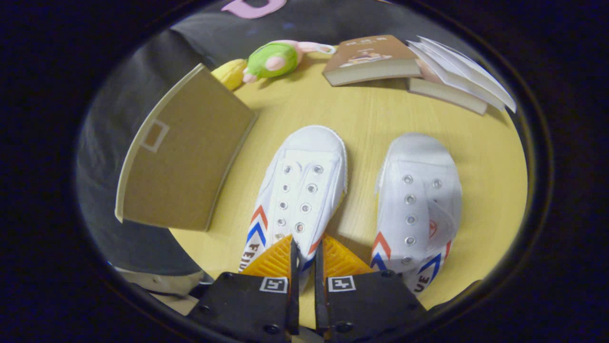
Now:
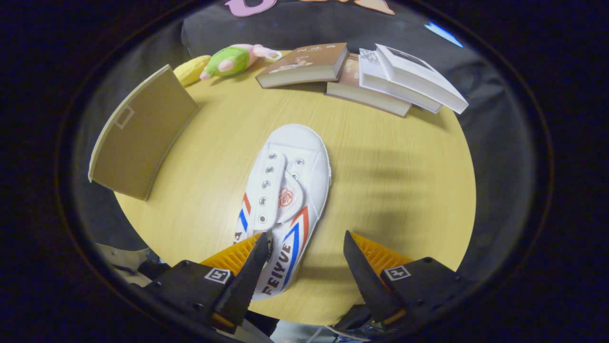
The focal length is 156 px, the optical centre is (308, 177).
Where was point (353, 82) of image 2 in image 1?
[435, 79]
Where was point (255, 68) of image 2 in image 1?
[305, 67]
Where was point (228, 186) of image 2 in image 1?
hidden
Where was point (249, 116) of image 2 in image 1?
[332, 121]
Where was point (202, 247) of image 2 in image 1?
hidden
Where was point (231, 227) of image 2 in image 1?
hidden
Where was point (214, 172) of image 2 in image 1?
hidden
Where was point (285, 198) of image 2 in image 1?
moved
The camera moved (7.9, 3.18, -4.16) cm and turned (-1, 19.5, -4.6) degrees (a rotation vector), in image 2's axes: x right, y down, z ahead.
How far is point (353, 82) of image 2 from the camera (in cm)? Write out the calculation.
Same point in image 1: (435, 79)
Lens distortion: too large to triangulate
Estimated depth ≈ 23.4 cm
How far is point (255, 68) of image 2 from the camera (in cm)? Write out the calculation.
Same point in image 1: (305, 67)
Lens distortion: too large to triangulate
Estimated depth ≈ 32.7 cm
